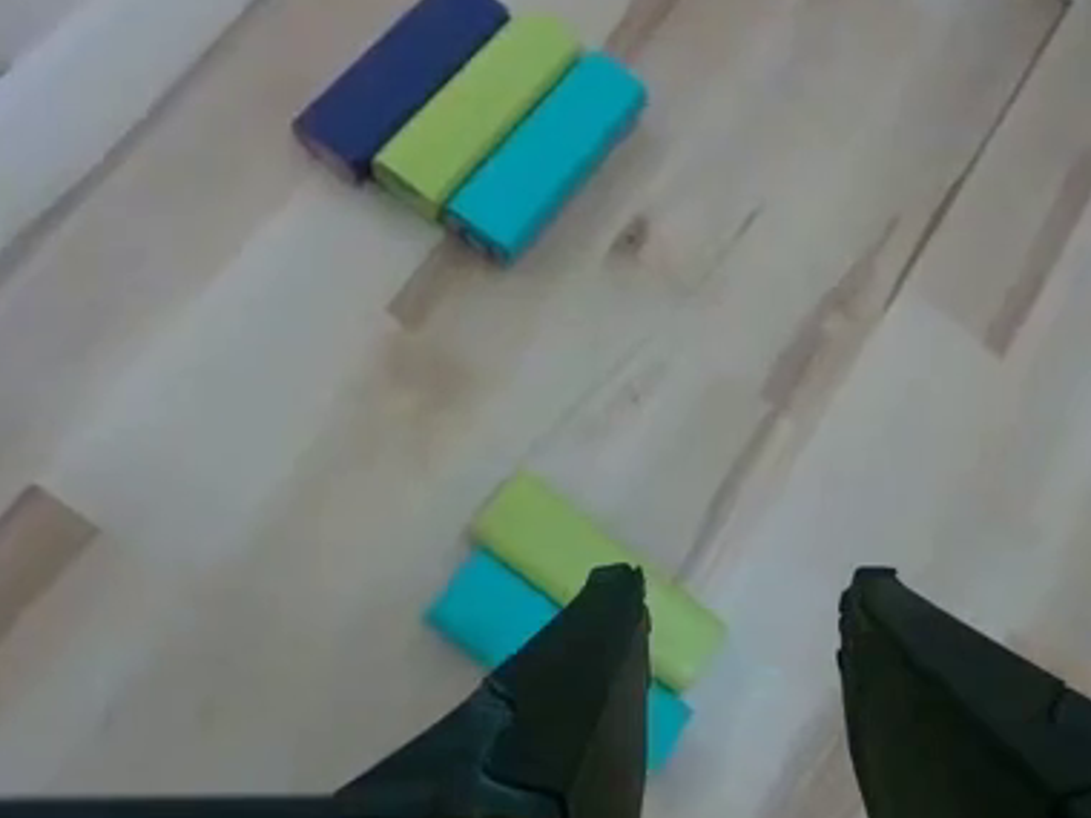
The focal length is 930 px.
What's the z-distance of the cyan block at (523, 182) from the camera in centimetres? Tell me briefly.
Roughly 28.5cm from the viewpoint.

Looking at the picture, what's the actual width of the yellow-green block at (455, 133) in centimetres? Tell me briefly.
2.4cm or so.

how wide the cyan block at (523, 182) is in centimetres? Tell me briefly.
Probably around 2.7cm.

